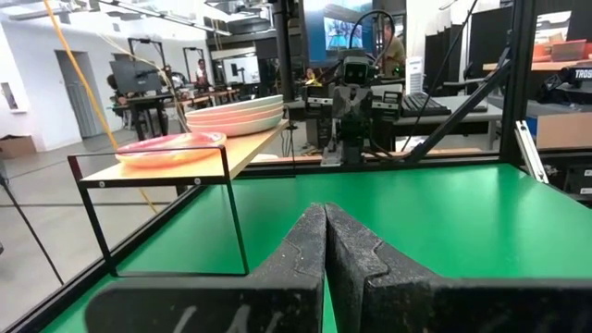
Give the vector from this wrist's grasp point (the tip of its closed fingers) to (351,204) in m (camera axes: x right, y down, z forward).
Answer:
(0.093, 0.050, 0.478)

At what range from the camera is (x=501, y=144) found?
71.8 cm

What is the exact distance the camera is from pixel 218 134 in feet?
1.639

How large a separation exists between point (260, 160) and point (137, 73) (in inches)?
151.15

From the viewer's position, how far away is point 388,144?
106.6 centimetres

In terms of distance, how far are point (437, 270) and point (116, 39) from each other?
5.752 metres

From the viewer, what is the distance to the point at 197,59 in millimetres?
4779

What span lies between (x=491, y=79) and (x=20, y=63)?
6354mm

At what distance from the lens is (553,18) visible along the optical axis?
2.374 m

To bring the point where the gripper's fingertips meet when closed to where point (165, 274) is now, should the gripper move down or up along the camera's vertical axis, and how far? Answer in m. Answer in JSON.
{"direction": "down", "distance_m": 0.131}

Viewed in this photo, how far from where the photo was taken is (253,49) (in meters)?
4.580

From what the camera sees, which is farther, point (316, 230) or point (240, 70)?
point (240, 70)

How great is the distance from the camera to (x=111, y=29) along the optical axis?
4.673 metres

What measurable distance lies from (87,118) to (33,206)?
266.7 cm

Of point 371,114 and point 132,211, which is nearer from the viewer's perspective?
point 371,114

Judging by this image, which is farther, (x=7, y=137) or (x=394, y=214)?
(x=7, y=137)

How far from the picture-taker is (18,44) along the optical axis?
4.600 m

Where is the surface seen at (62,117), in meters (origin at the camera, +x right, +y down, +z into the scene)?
(-4.038, -0.880, 5.070)

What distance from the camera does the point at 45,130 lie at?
16.070 feet

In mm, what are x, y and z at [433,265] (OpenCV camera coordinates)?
(174, 125, 384)

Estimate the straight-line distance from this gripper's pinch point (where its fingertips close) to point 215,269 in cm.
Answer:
36.3

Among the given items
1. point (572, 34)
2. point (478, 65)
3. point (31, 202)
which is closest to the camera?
point (572, 34)

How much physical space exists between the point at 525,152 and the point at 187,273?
0.721 meters

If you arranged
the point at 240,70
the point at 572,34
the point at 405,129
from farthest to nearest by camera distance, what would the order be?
the point at 240,70, the point at 572,34, the point at 405,129

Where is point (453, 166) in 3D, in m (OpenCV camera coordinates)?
(0.381, -0.006, 0.732)

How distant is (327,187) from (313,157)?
19.6 cm

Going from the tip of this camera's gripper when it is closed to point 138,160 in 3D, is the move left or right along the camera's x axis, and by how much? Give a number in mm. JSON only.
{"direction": "left", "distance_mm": 223}
